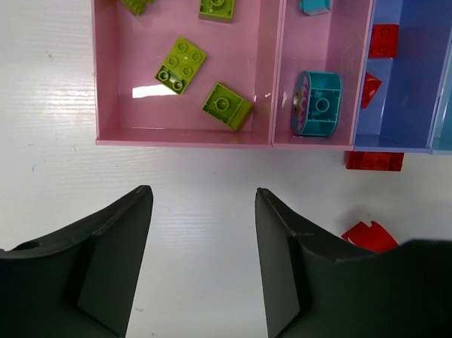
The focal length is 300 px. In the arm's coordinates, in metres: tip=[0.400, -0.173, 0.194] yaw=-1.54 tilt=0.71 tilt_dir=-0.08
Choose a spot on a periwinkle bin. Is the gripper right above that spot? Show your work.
Periwinkle bin: at (396, 124)
Going straight down, the gripper lands at: (192, 146)
Gap right in the image ≈ 0.214 m
Gap up in the image ≈ 0.025 m
Image right, in the arm's axes = (cos(yaw), sin(yaw)) = (cos(-1.54), sin(-1.54)) = (0.031, -1.000)
Image up, in the arm's axes = (-sin(yaw), cos(yaw)) = (1.000, 0.031)
Move = gap right · image right + gap up · image up = 0.214 · (0.031, -1.000) + 0.025 · (1.000, 0.031) = (0.032, -0.213) m
New position = tip + move = (0.400, -0.173) + (0.032, -0.213) = (0.432, -0.386) m
Length of the move = √(0.032² + (-0.213)²) = 0.215 m
Lined up (within 0.02 m)? 0.215 ≥ 0.02, so no
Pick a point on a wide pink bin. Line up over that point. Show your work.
Wide pink bin: at (251, 49)
Going straight down, the gripper lands at: (192, 146)
Gap right in the image ≈ 0.061 m
Gap up in the image ≈ 0.102 m
Image right, in the arm's axes = (cos(yaw), sin(yaw)) = (cos(-1.54), sin(-1.54)) = (0.031, -1.000)
Image up, in the arm's axes = (-sin(yaw), cos(yaw)) = (1.000, 0.031)
Move = gap right · image right + gap up · image up = 0.061 · (0.031, -1.000) + 0.102 · (1.000, 0.031) = (0.104, -0.058) m
New position = tip + move = (0.400, -0.173) + (0.104, -0.058) = (0.504, -0.231) m
Length of the move = √(0.104² + (-0.058)²) = 0.119 m
Lined up before the move (within 0.02 m)? 0.119 ≥ 0.02, so no
